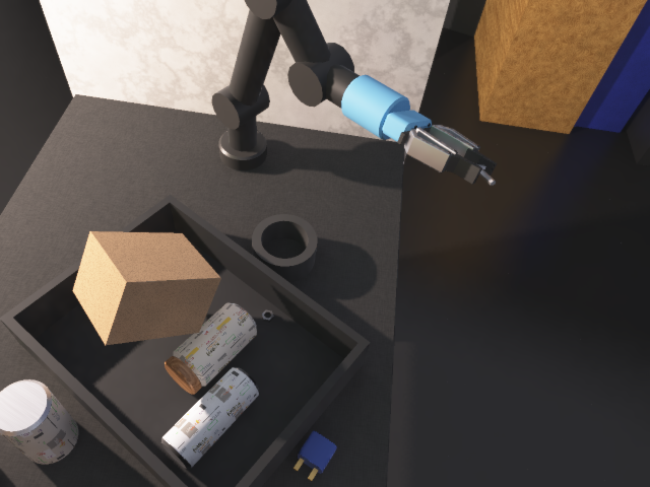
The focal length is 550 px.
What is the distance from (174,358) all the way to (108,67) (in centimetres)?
63.0

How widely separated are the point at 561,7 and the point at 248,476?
83.34 inches

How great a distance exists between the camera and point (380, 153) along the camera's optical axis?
1098 millimetres

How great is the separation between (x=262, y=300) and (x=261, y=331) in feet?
0.175

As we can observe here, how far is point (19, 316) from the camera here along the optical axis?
0.753 meters

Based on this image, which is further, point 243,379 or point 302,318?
point 302,318

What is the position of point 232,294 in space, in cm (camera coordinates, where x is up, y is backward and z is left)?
(-8.1, -87.6, 14.7)

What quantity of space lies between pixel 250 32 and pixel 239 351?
0.455 meters

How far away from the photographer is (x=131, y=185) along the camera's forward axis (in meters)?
0.995

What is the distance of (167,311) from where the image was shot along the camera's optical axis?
2.311 feet

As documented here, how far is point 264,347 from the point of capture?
82.7 cm

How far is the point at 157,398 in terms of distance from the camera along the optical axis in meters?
0.768

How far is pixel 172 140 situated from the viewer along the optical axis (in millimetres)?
1070

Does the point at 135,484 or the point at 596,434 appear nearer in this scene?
the point at 135,484

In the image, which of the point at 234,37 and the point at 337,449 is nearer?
the point at 337,449

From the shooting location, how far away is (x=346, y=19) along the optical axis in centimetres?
92.9

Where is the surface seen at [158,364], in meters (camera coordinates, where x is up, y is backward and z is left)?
(-0.174, -0.797, 0.239)
